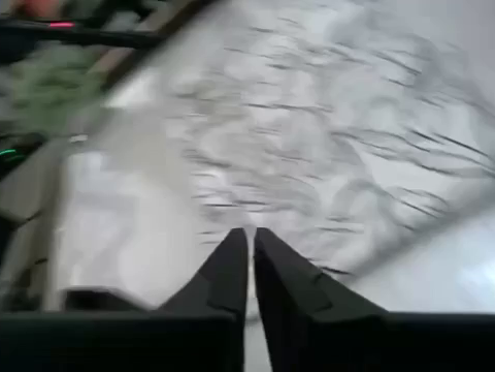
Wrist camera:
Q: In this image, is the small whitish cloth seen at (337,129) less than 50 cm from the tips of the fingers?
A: yes
